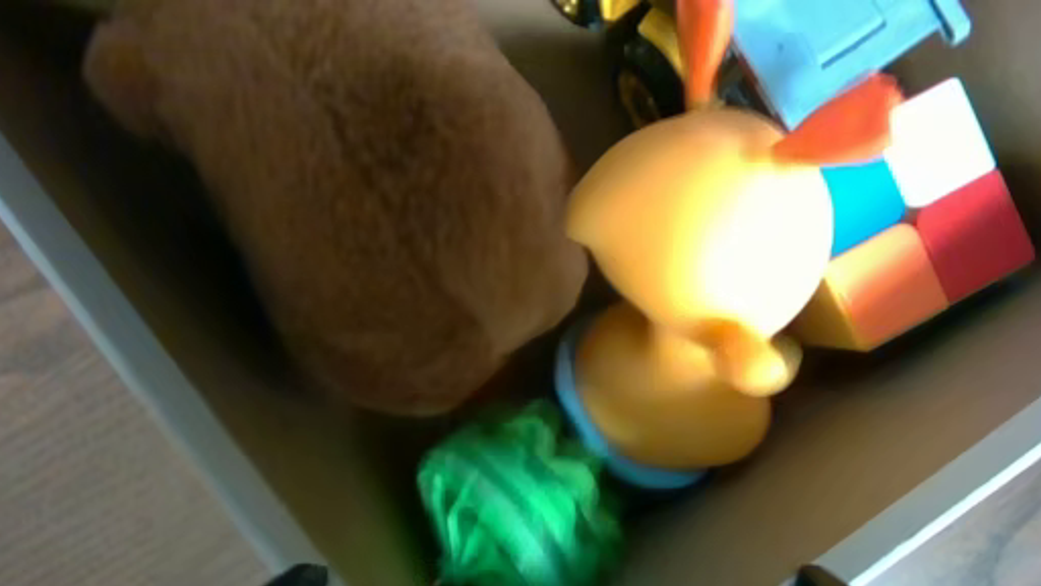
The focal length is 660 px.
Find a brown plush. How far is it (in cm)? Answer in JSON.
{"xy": [350, 112], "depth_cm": 10.4}
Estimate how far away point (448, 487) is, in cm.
16.1
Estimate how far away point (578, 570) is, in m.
0.16
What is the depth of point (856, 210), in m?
0.15
